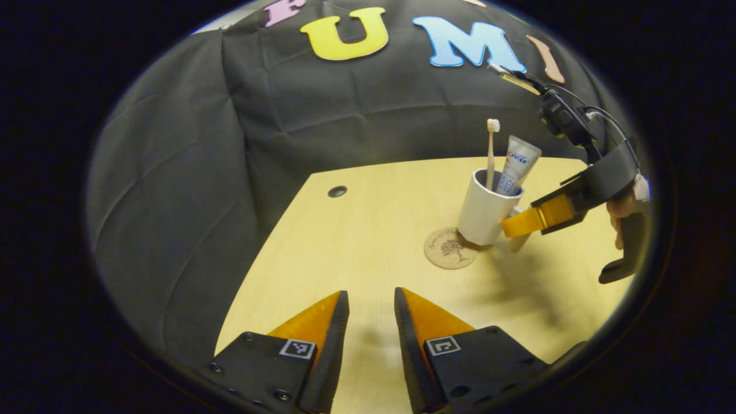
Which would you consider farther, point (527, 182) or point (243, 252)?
point (243, 252)

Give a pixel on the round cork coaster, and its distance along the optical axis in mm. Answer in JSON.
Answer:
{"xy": [447, 250], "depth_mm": 277}

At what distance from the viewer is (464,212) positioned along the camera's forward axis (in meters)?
0.257

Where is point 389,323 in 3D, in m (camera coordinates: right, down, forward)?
(0.028, 0.170, 0.201)

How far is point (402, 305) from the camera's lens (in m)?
0.113

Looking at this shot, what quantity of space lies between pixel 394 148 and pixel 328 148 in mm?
275

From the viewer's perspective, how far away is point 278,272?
303mm

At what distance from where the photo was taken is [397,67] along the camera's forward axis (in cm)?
51.0

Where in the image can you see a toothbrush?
(490, 151)

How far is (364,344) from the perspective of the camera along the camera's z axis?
18.0 centimetres

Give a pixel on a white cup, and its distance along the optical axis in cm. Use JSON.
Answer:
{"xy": [485, 208], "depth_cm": 21.4}

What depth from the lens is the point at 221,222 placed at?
0.676 meters

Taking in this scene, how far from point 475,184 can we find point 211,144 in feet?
3.191

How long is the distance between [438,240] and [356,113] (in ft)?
1.995

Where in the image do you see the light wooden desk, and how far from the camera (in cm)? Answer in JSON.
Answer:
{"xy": [368, 241], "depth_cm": 33.5}

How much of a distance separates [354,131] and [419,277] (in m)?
0.646

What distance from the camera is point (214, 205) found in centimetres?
63.8

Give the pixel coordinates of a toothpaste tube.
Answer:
[516,167]

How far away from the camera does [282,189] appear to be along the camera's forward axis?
0.914 metres

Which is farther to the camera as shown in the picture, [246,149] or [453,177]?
[246,149]

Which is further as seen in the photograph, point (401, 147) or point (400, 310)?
point (401, 147)

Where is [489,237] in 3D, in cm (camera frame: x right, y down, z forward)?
(18.0, 5.0, 23.6)
